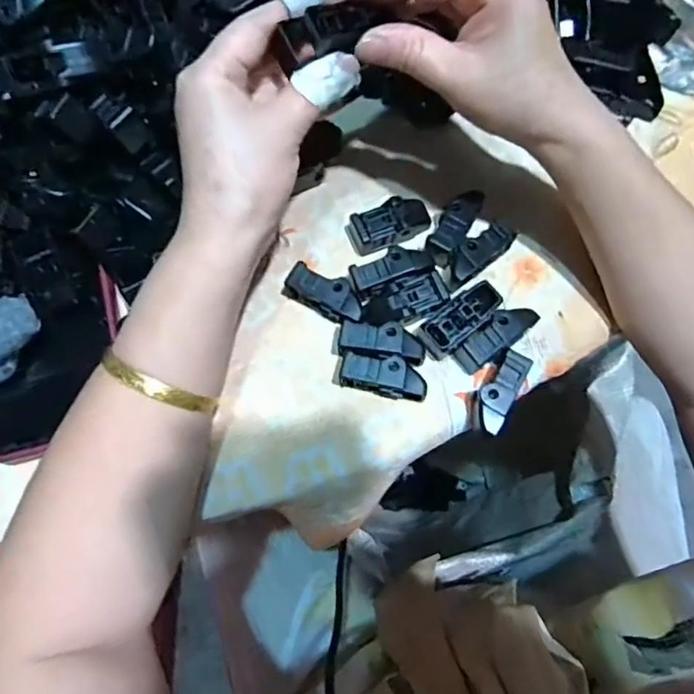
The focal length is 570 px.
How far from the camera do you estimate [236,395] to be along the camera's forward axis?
0.33 meters

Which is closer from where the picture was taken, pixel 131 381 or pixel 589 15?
pixel 131 381

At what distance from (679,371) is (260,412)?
24.2 centimetres

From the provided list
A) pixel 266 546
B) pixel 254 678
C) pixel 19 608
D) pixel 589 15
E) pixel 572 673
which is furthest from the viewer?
pixel 266 546

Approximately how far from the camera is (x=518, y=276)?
0.35 metres

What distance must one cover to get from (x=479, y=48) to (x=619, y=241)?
0.12 m

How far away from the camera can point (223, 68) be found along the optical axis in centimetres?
26.0

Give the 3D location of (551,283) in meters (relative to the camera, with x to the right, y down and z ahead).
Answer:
(0.127, -0.040, 0.348)

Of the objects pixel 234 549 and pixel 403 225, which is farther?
pixel 234 549

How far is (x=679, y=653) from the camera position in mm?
273

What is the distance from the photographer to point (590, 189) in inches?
11.07

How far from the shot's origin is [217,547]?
0.59 metres

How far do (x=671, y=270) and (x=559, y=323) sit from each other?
6.8 centimetres

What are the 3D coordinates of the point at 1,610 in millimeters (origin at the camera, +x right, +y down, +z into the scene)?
(-143, 109, 248)

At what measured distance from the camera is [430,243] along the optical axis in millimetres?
336

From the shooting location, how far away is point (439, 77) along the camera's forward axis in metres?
0.26

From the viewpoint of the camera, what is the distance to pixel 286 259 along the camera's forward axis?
1.158ft

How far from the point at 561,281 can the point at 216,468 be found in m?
0.23

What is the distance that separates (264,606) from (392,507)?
53.5cm

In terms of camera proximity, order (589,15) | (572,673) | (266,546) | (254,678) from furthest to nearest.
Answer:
1. (266,546)
2. (254,678)
3. (589,15)
4. (572,673)

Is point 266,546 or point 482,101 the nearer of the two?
point 482,101

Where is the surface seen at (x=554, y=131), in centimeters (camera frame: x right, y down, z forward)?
(9.9, -10.2, 26.4)

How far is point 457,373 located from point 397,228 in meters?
0.09
